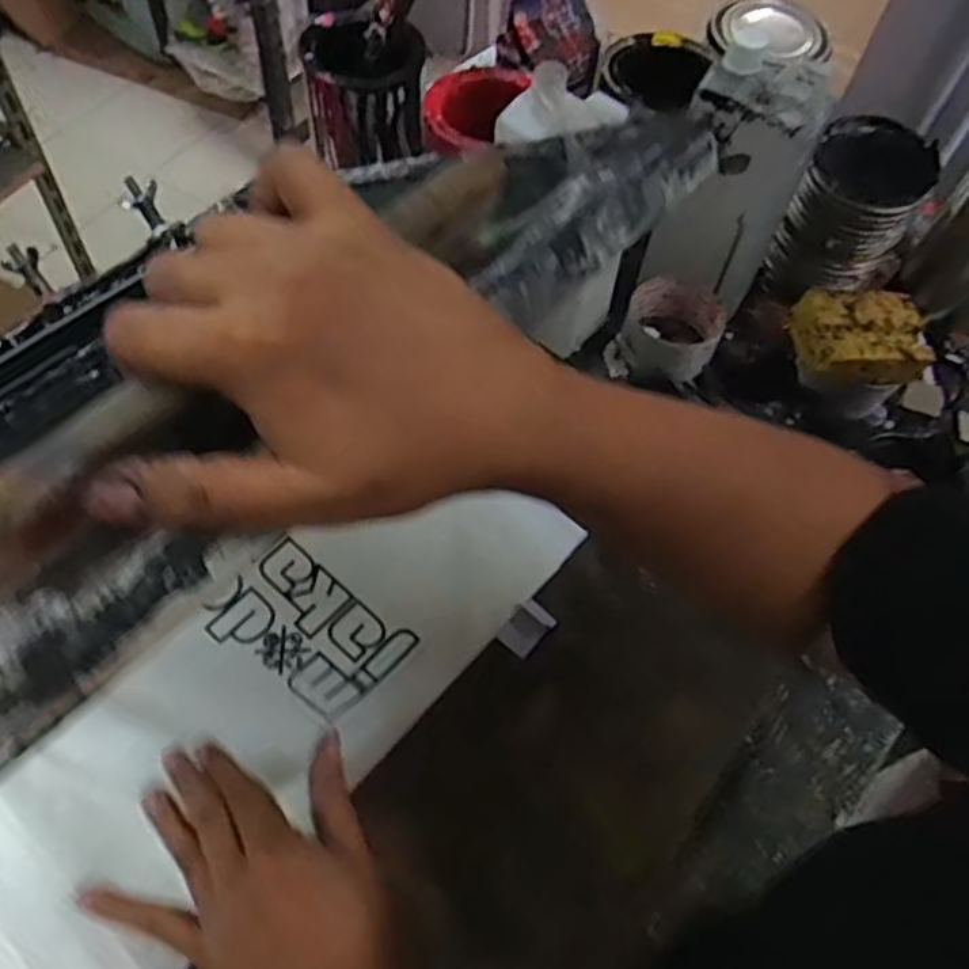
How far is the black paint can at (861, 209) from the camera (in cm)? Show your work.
Opposite edges: (882, 117), (792, 303)
Real size: about 17.9 cm
Size in the image = sqrt((882 - 792)^2 + (303 - 117)^2) = 207 px
Focal length: about 790 px
Depth = focal length * real size / size in the image = 790 * 17.9 / 207 = 68.3 cm
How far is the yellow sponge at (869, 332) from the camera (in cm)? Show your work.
Opposite edges: (792, 346), (929, 346)
Real size: about 10.9 cm
Size in the image = 929 - 792 = 137 px
Depth = focal length * real size / size in the image = 790 * 10.9 / 137 = 62.9 cm
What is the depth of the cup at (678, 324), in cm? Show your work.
Opposite edges: (673, 280), (640, 377)
Real size: about 8.8 cm
Size in the image = sqrt((673 - 640)^2 + (377 - 280)^2) = 102 px
Depth = focal length * real size / size in the image = 790 * 8.8 / 102 = 68.2 cm
